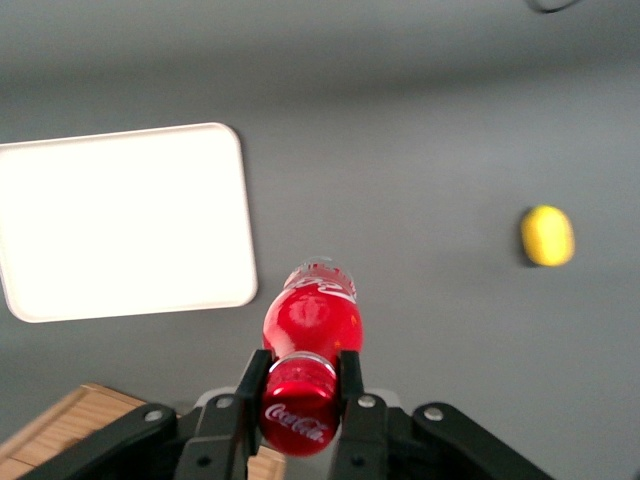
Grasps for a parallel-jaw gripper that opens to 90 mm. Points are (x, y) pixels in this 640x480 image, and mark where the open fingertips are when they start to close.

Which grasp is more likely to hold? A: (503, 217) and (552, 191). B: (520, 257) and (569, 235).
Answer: B

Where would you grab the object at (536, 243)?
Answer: [[511, 232], [571, 238]]

